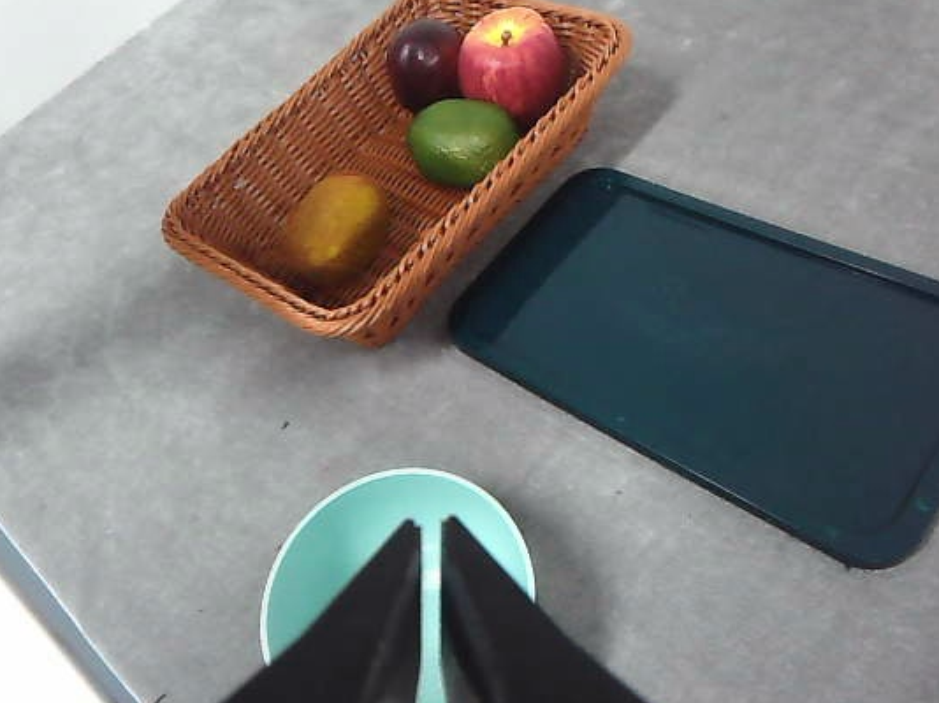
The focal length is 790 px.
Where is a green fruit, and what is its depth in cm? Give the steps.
Location: (459, 139)
Edge pixels: (422, 171), (494, 104)
Size in the image = √((494 − 422)² + (171 − 104)²) = 98 px
Real size ≈ 6.2 cm
Depth = focal length × real size / size in the image = 790 × 6.2 / 98 = 50.0 cm
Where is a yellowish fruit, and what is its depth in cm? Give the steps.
Location: (333, 222)
Edge pixels: (306, 279), (366, 176)
Size in the image = √((366 − 306)² + (279 − 176)²) = 119 px
Real size ≈ 7.6 cm
Depth = focal length × real size / size in the image = 790 × 7.6 / 119 = 50.5 cm
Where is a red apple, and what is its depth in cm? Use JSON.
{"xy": [510, 60], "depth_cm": 49.6}
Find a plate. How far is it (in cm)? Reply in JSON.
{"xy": [732, 357], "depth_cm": 42.0}
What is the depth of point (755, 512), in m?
0.370
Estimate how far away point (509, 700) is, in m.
0.074
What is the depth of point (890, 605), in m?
0.338
